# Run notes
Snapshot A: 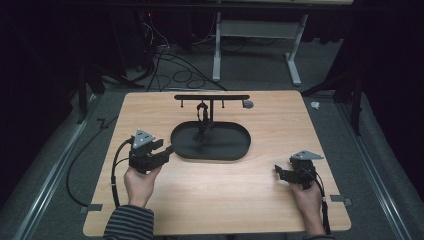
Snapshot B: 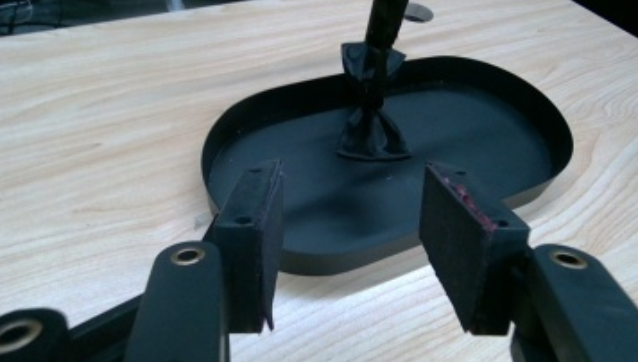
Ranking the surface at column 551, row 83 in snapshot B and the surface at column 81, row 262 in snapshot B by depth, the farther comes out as the surface at column 551, row 83 in snapshot B.
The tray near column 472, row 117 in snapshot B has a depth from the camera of 356 mm.
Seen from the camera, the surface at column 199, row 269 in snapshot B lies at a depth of 66 mm.
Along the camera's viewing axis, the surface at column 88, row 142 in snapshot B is 295 mm out.
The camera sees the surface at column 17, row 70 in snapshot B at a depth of 337 mm.
